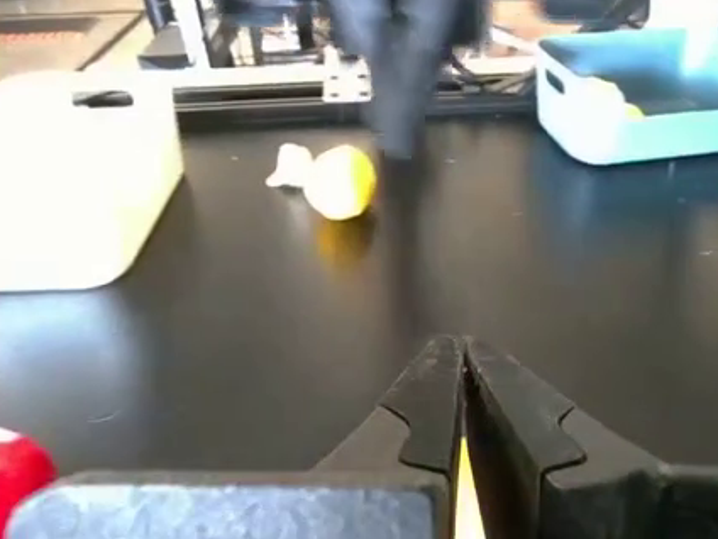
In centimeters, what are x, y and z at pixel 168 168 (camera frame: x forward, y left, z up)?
(47.3, 15.6, 8.4)

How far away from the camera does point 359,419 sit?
288mm

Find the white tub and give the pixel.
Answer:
[31, 180]

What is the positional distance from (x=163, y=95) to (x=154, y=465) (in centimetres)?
32.1

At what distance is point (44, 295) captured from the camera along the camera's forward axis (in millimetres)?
390

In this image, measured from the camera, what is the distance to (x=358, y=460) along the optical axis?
6.1cm

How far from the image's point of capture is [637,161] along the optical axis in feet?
1.57

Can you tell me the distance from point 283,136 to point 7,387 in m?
0.33

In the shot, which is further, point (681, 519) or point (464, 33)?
point (464, 33)

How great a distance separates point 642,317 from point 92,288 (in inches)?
14.34

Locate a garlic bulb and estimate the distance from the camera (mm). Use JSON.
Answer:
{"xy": [288, 166], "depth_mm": 473}

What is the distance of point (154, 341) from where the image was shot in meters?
0.35

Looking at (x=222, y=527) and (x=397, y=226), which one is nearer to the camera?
(x=222, y=527)

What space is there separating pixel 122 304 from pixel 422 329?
0.649 feet

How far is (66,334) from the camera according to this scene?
1.175 ft

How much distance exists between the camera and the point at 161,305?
0.37 metres

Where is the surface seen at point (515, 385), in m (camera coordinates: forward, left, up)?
(0.079, -0.023, -0.017)

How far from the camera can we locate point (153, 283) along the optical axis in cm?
39.1

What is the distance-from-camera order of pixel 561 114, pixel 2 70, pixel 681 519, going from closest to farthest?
pixel 681 519 → pixel 561 114 → pixel 2 70
